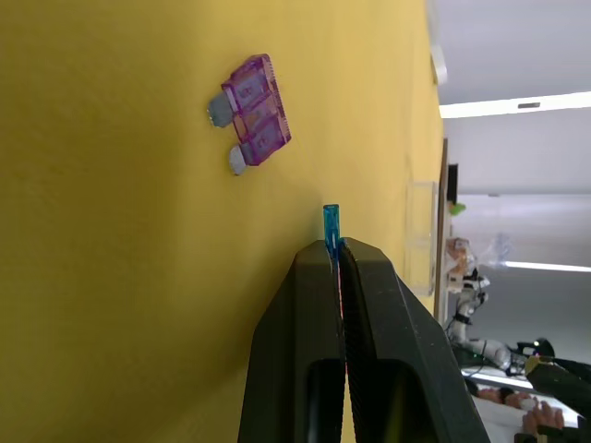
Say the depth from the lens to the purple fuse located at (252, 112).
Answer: 3.0 in
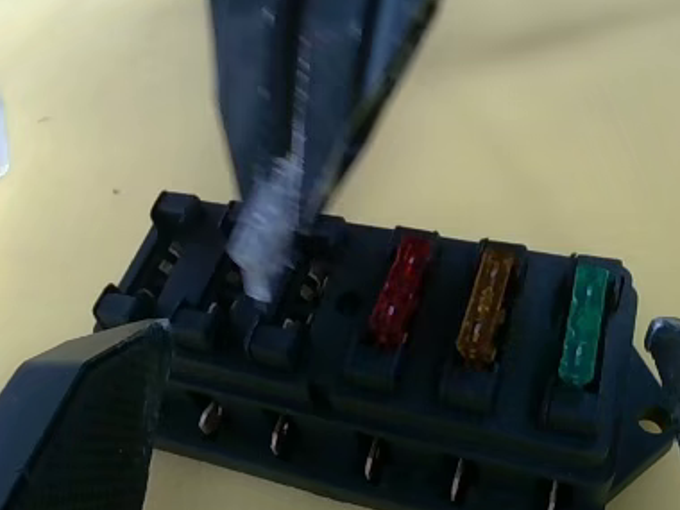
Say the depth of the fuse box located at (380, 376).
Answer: 4.5 in
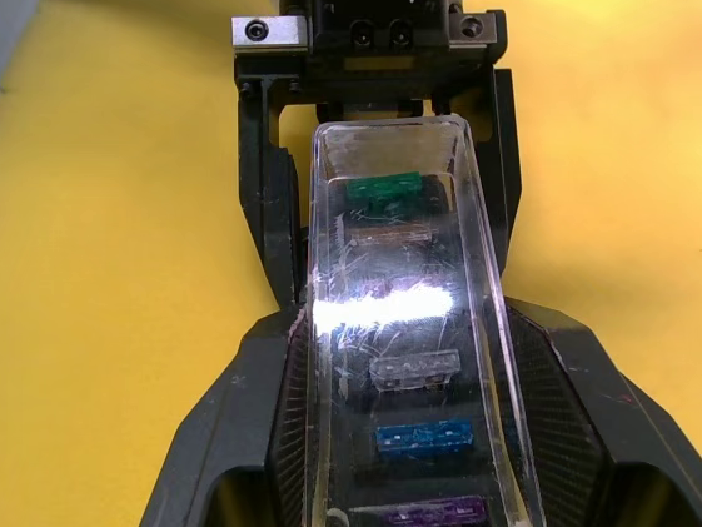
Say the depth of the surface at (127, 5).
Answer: 8.0 in
